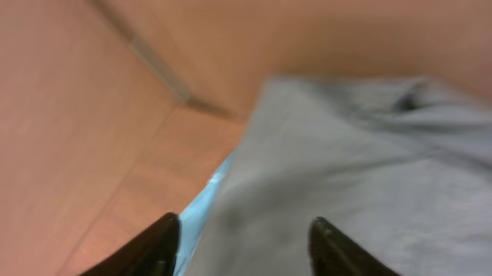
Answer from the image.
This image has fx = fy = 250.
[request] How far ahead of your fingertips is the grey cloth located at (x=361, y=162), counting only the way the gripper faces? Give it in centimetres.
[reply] roughly 8.5 centimeters
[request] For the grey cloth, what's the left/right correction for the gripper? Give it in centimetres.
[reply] 8.4 centimeters right
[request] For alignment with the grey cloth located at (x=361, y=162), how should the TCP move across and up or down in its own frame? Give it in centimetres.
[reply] 8.4 centimeters right, 2.3 centimeters down
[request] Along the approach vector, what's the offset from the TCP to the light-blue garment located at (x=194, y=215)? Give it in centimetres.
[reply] roughly 11.0 centimeters
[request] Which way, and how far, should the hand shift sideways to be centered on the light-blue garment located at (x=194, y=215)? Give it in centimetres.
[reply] 5.0 centimeters left
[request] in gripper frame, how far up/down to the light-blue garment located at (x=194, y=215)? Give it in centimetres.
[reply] 9.9 centimeters down
